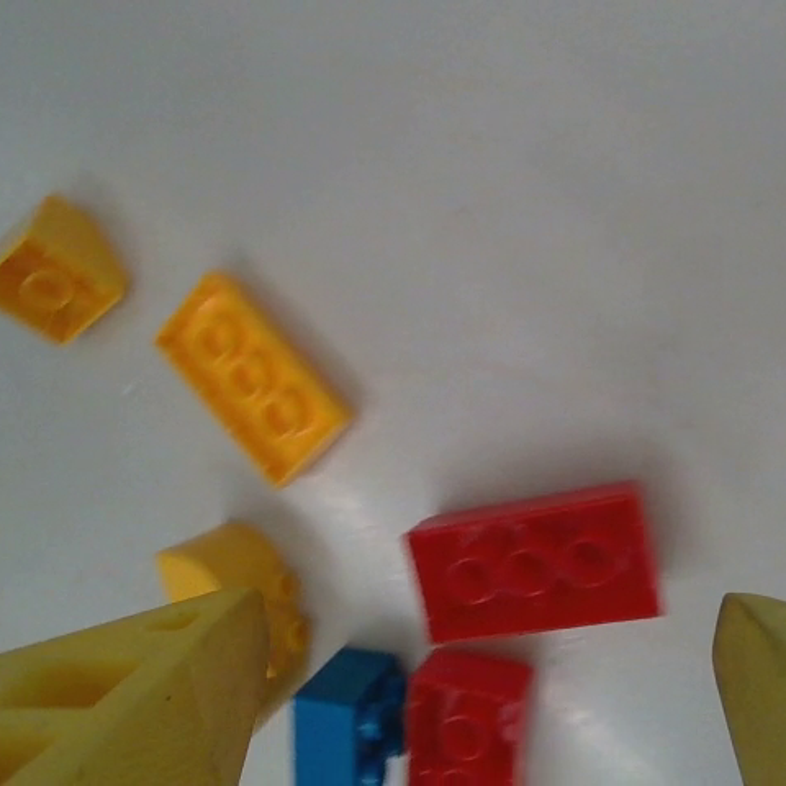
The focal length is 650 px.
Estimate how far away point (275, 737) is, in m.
0.217
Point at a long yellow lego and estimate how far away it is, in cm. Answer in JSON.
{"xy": [280, 410], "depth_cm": 19.7}
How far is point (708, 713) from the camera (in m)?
0.180
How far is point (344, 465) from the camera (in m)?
0.203
